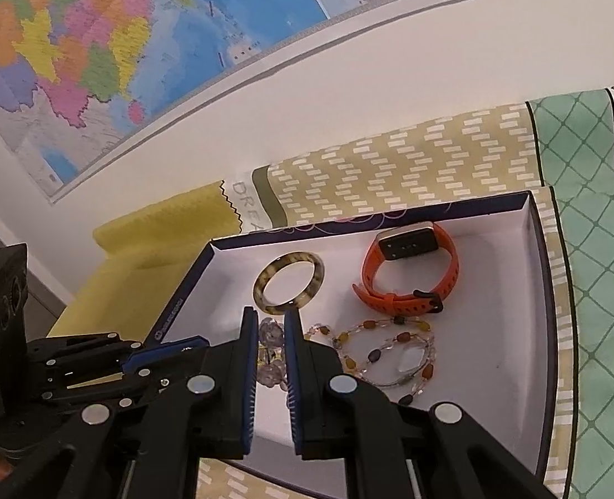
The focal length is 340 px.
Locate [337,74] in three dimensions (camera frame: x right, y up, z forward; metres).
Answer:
(0.031, 0.157, 0.280)

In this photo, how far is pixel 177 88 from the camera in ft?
1.10

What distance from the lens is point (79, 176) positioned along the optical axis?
0.54m

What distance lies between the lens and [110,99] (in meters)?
0.37

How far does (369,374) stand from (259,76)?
0.914ft

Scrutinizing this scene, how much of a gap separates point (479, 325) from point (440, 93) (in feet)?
0.64

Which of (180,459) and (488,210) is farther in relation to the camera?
(488,210)

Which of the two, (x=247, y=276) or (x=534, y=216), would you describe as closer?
(x=534, y=216)

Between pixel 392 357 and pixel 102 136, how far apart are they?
49.5cm

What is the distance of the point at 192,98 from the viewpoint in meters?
0.34

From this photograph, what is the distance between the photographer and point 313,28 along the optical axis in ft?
0.82

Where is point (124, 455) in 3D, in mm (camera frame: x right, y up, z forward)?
(-39, -48, 59)

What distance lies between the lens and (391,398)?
175 mm

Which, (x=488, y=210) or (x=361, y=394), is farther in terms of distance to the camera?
(x=488, y=210)

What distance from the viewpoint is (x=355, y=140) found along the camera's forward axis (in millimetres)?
314

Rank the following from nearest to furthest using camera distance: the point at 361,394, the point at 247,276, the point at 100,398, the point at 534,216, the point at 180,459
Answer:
the point at 180,459
the point at 361,394
the point at 100,398
the point at 534,216
the point at 247,276

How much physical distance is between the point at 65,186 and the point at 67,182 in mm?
24

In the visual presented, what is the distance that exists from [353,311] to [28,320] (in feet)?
5.19

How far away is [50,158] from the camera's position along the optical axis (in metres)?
0.53

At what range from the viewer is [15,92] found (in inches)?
16.14

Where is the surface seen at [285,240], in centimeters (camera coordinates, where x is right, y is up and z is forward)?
(-1.9, 0.8, 30.3)

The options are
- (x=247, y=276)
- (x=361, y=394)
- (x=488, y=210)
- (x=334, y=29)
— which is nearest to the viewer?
(x=361, y=394)

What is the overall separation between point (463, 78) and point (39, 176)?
2.765 ft
